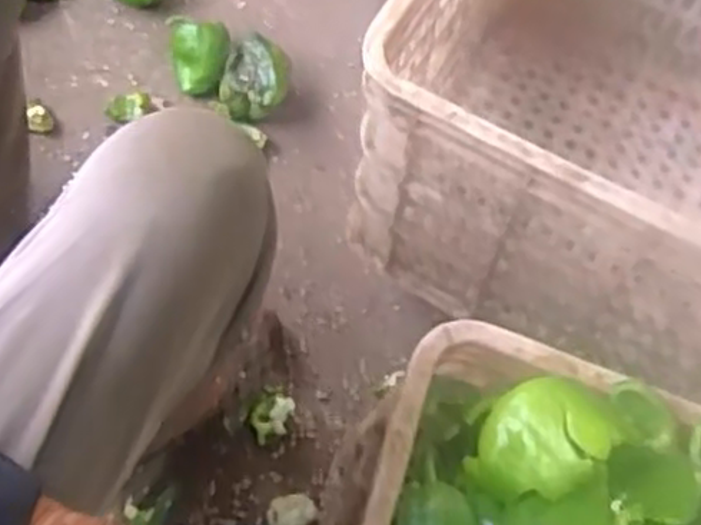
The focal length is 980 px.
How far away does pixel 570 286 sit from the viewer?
2.560 feet

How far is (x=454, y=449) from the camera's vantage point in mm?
665

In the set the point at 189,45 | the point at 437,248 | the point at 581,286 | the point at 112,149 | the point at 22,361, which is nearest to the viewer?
the point at 22,361

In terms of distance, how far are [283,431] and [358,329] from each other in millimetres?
127

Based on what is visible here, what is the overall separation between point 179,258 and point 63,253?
0.05 metres

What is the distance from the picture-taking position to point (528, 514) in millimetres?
592

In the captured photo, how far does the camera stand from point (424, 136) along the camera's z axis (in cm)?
69.9

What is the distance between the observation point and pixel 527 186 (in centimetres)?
67.6

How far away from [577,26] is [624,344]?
39.6 cm

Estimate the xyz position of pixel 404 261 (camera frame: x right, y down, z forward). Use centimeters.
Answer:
(4.7, -0.4, 92.8)

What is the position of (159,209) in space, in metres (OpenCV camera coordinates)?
(-0.087, -0.024, 0.440)

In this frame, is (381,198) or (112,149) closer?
(112,149)

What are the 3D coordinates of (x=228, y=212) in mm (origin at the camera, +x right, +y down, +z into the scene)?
(-58, -24, 460)

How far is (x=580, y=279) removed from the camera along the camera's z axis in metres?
0.75

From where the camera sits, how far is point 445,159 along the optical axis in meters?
0.71

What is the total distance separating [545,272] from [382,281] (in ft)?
0.78

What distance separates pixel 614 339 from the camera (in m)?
0.82

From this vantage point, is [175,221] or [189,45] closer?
[175,221]

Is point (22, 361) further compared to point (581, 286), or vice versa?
point (581, 286)

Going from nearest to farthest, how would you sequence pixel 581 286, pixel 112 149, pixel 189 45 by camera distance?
pixel 112 149 < pixel 581 286 < pixel 189 45

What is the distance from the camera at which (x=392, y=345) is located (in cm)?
97.5

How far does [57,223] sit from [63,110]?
0.60 m

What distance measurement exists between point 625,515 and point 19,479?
349mm
